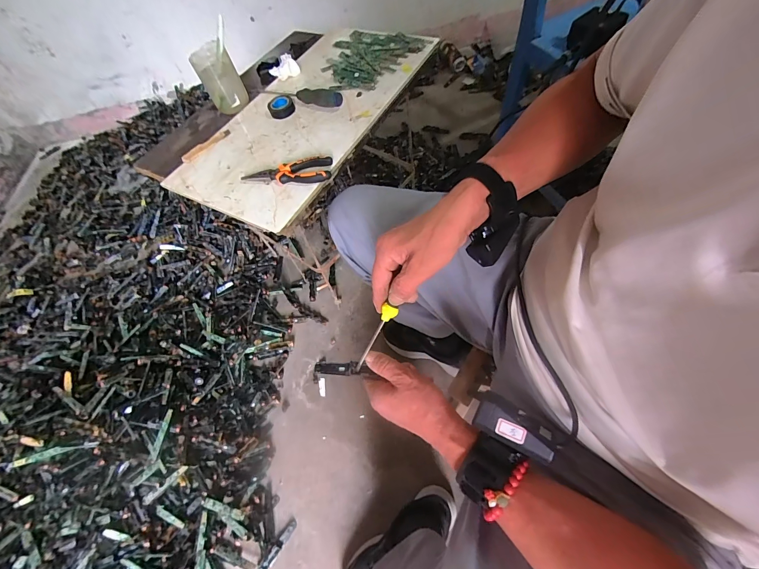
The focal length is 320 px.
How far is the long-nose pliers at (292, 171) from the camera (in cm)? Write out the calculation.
Edges: (240, 178), (331, 174)
Physical size across the line of sight ≈ 16.3 cm
Apparent size = √((331 − 240)² + (178 − 174)²) = 91 px
Depth = focal length × physical size / apparent size = 320 × 16.3 / 91 = 57.3 cm
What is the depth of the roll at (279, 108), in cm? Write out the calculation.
Edges: (267, 107), (295, 107)
Physical size across the line of sight ≈ 5.9 cm
Apparent size = 295 − 267 = 28 px
Depth = focal length × physical size / apparent size = 320 × 5.9 / 28 = 67.4 cm
